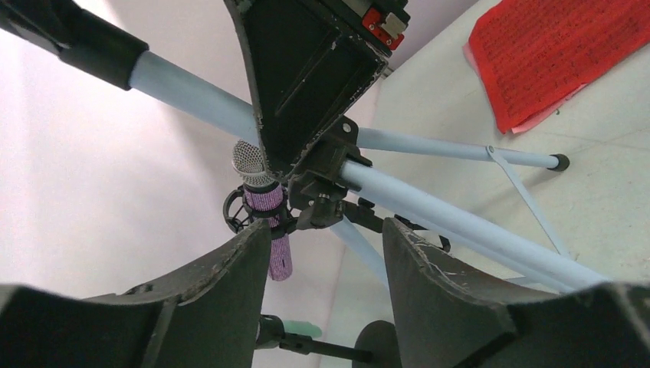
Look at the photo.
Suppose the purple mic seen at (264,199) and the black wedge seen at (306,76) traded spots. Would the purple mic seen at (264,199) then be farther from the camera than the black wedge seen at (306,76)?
No.
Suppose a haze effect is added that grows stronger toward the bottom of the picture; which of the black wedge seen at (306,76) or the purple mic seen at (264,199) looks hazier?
The purple mic.
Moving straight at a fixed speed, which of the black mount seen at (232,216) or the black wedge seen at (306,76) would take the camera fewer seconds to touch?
The black wedge.
